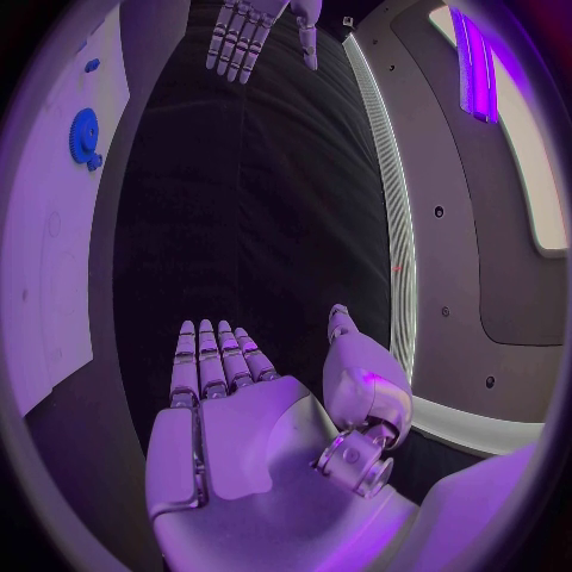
The scene depth at the spot at pixel (296, 131) is 79.2 cm.
A straight line from the spot at pixel (283, 344) to the spot at pixel (391, 190) would be 159.5 cm long.
The real-world distance between the spot at pixel (222, 247) and the spot at pixel (213, 198) is approximately 16.1 cm.
In this image, the depth of the spot at pixel (391, 190) is roughly 129.4 cm.
The camera is separated from the spot at pixel (259, 203) by 66.1 cm.
From where the picture was taken, the spot at pixel (213, 198) is about 55.7 cm away.
